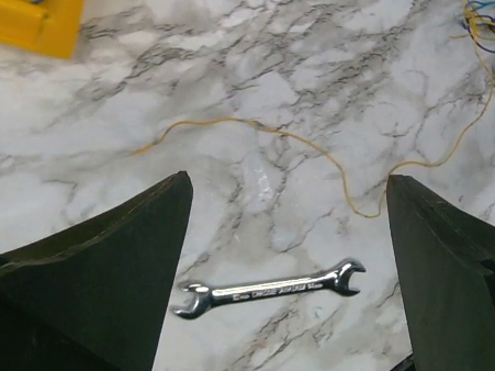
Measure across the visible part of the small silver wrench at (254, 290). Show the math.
Actual size: about 12.2 cm
Endpoints: (193, 299), (351, 277)
Size in the image = sqrt((351 - 193)^2 + (299 - 277)^2) = 160 px
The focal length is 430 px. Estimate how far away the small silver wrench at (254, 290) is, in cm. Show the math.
Distance = focal length * actual size / size in the image = 430 * 12.2 / 160 = 32.8 cm
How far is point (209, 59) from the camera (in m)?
0.287
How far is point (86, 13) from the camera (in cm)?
25.2
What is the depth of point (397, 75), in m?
0.362
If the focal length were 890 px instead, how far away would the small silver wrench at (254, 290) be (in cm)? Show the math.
Distance = focal length * actual size / size in the image = 890 * 12.2 / 160 = 67.9 cm
